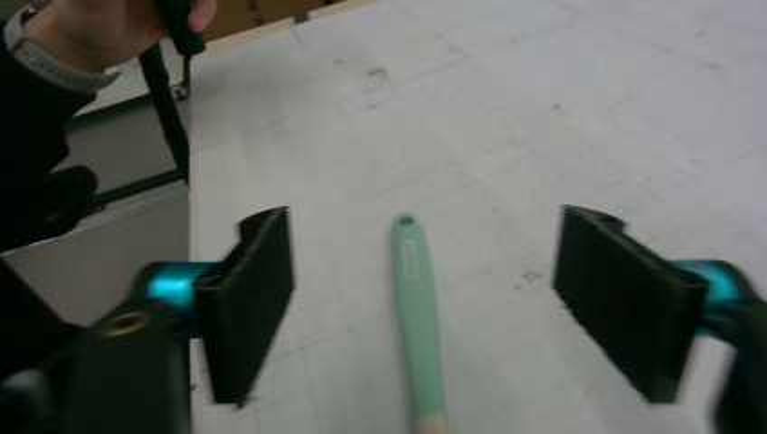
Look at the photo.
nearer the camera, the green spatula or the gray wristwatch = The green spatula
